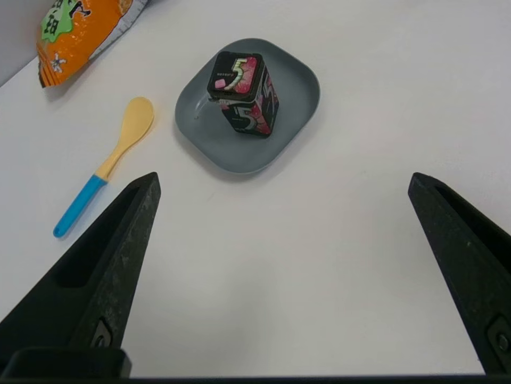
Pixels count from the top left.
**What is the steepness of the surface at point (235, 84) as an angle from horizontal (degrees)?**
1 deg

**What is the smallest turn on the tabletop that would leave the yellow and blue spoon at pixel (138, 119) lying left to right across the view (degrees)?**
65 deg

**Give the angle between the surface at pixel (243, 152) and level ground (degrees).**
1 deg

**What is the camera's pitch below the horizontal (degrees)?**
68 deg

